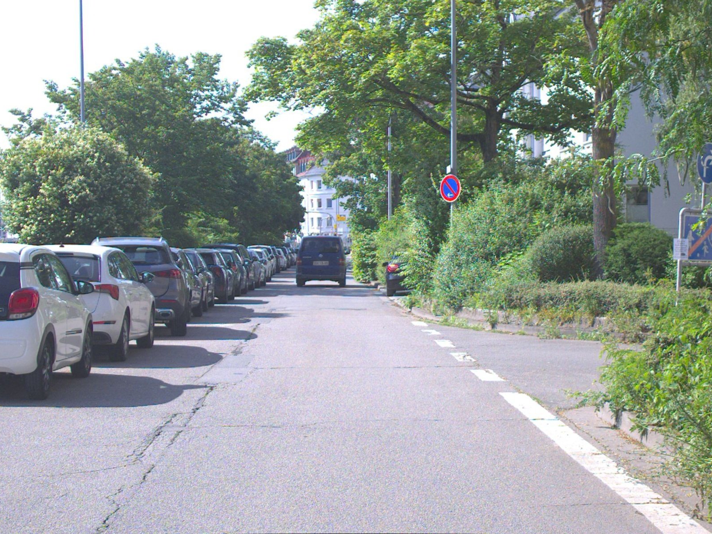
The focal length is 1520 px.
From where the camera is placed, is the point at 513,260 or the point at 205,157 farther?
the point at 205,157

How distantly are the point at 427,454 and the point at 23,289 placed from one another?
4932 mm

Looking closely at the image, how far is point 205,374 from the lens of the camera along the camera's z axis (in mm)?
17907

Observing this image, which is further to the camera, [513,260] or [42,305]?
[513,260]

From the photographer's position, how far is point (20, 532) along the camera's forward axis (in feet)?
26.1

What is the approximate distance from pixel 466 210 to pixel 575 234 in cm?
613

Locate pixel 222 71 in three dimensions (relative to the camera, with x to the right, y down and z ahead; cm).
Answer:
(-459, -668, 5246)

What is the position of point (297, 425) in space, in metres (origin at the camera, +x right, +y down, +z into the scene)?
(-0.49, 1.31, 12.70)

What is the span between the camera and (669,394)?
11.4 meters

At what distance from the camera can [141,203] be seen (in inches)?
1306

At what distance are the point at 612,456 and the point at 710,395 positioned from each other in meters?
1.41

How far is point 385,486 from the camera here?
966 cm

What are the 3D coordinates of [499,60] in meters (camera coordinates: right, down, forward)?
(3.53, -5.06, 37.54)

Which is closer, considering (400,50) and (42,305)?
(42,305)

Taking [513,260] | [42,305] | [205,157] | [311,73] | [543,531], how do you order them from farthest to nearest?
1. [205,157]
2. [311,73]
3. [513,260]
4. [42,305]
5. [543,531]

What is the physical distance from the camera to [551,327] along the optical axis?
1029 inches

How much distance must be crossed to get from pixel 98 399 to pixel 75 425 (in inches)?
85.6

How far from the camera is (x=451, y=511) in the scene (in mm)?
8747

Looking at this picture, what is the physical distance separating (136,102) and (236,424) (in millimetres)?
38499

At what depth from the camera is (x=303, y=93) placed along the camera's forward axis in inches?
1460

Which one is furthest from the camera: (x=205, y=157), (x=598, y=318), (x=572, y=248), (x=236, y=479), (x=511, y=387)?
(x=205, y=157)

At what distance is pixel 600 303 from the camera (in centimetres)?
2507

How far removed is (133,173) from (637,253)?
12135 mm
